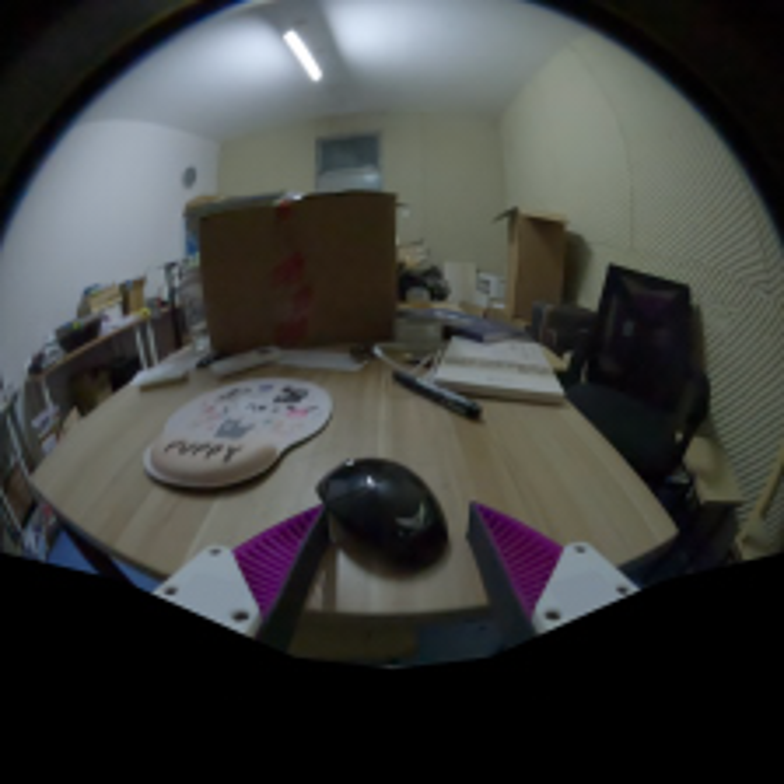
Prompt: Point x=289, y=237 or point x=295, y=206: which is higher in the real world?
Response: Point x=295, y=206.

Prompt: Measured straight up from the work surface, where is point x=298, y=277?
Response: 14.4 cm.

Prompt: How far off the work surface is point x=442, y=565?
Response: 0.0 cm.

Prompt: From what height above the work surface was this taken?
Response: 16.9 cm.

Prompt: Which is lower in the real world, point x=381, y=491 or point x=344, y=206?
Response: Point x=381, y=491.

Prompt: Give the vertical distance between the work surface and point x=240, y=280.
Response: 15.6 cm.

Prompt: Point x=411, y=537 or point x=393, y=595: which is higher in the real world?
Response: Point x=411, y=537.

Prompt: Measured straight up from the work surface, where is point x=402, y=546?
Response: 1.6 cm.

